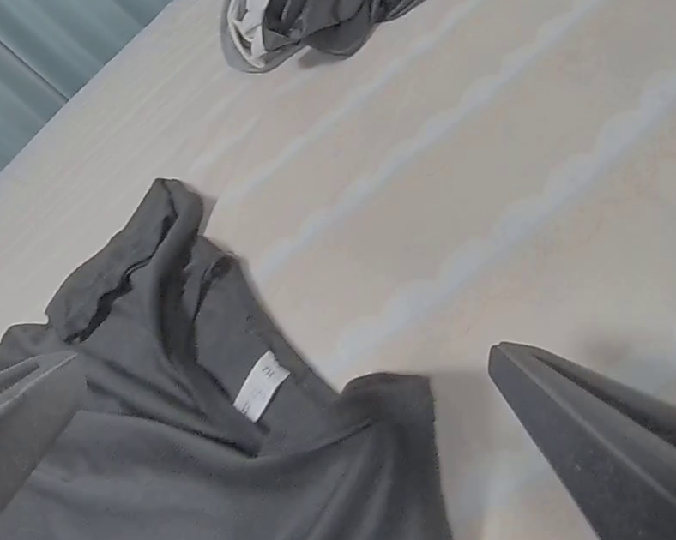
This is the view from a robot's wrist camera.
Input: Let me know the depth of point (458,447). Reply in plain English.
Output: Roughly 15.8 cm from the viewpoint.
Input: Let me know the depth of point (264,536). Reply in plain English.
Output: Roughly 17.1 cm from the viewpoint.
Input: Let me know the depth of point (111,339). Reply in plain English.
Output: Roughly 30.0 cm from the viewpoint.
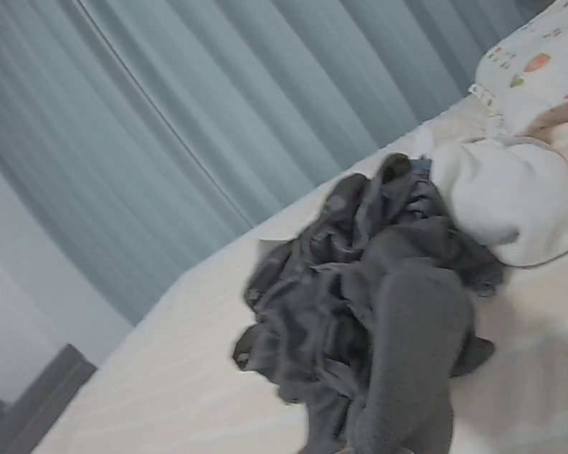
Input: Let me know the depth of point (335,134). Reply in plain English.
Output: Roughly 158.5 cm from the viewpoint.
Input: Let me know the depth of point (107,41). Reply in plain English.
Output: Roughly 176.9 cm from the viewpoint.
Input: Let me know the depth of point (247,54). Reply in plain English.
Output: Roughly 155.7 cm from the viewpoint.
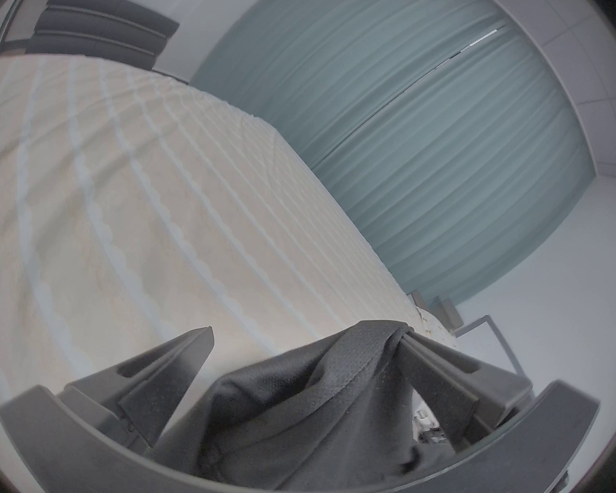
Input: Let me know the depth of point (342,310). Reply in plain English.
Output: Roughly 40.1 cm from the viewpoint.
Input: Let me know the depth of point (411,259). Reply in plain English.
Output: Roughly 140.1 cm from the viewpoint.
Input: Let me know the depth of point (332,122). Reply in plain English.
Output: Roughly 119.9 cm from the viewpoint.
